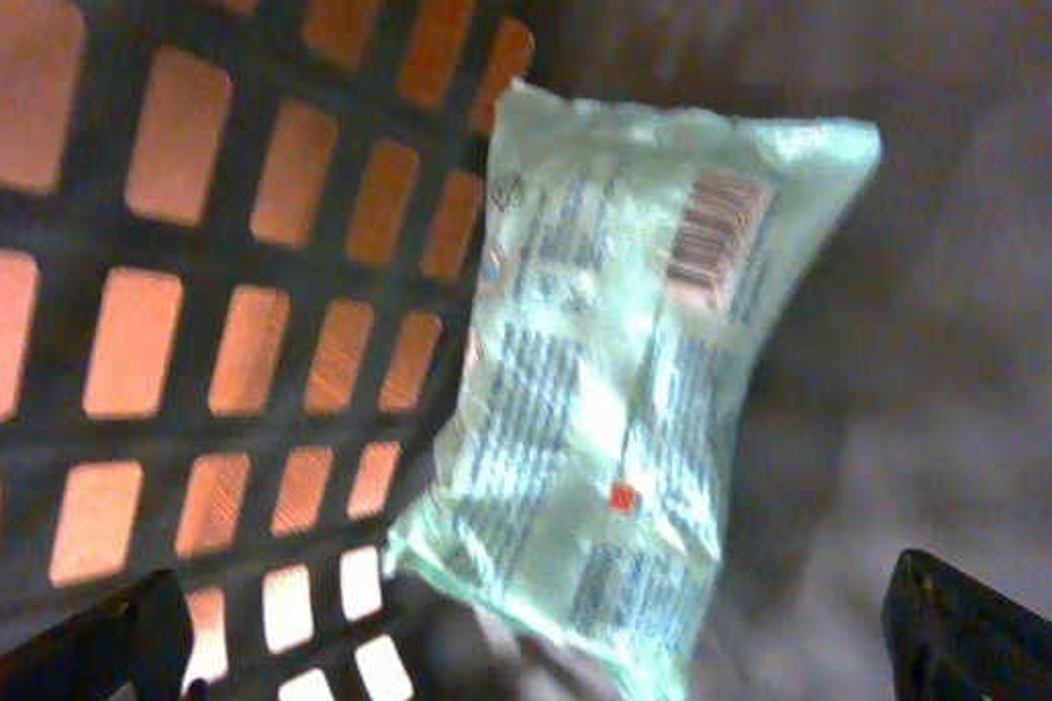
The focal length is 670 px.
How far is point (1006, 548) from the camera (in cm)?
12.6
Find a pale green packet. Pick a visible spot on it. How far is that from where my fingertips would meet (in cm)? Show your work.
Where the fingertips would meet: pixel (515, 603), depth ~ 9.5 cm
Pale green packet: pixel (664, 213), depth ~ 12.9 cm
Forward = object depth - fingertip depth = 12.9 - 9.5 = 3.4 cm
Right of the fingertips ~ 2.9 cm
Down from the fingertips ~ -6.4 cm
Total distance = sqrt(forward**2 + right**2 + down**2) = sqrt(3.4**2 + 2.9**2 + (-6.4)**2) = 7.8 cm
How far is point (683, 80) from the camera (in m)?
0.16
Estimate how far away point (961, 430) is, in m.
0.13
